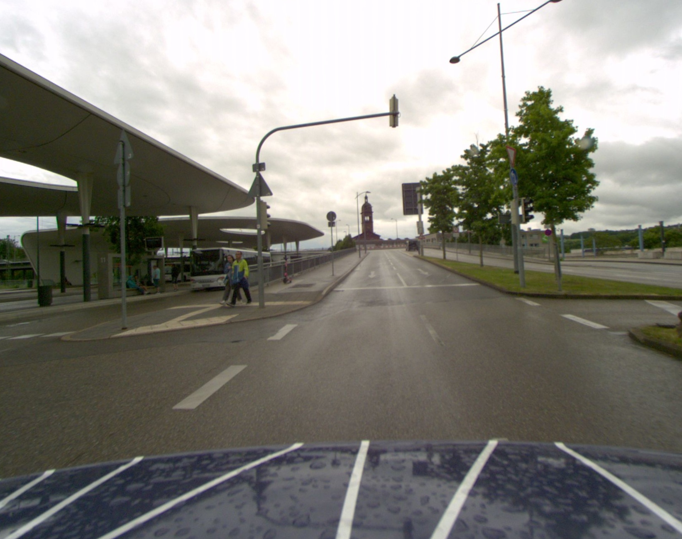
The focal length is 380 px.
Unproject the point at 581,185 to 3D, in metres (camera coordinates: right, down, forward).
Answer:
(9.03, -3.12, 13.34)

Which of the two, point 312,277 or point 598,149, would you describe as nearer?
point 598,149

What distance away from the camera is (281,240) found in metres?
76.3

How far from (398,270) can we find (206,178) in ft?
45.3

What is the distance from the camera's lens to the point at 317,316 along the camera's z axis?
10187 mm

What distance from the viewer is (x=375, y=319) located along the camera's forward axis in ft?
30.2

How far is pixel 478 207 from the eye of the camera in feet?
72.2

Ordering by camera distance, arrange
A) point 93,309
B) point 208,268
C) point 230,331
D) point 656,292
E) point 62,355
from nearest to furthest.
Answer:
point 62,355
point 230,331
point 656,292
point 93,309
point 208,268

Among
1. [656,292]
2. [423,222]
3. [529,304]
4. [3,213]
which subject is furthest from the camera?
[423,222]

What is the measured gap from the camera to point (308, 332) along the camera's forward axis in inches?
324

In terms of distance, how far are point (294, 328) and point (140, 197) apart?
23.0 metres

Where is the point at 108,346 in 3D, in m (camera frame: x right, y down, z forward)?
(-4.52, 1.49, 7.87)

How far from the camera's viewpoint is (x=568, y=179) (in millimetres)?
13615

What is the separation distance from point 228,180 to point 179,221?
21.3 metres

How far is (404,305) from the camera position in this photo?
37.0 ft

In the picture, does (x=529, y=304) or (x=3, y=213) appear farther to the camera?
(x=3, y=213)

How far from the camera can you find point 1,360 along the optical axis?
719 centimetres

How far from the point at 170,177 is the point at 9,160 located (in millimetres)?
6919

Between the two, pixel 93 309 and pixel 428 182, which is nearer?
pixel 93 309

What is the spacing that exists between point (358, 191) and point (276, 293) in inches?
1432

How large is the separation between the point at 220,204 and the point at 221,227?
694 inches

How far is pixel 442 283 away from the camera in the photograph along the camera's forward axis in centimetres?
1657

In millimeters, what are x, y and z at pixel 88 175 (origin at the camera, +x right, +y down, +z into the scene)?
(-12835, -4904, 20189)
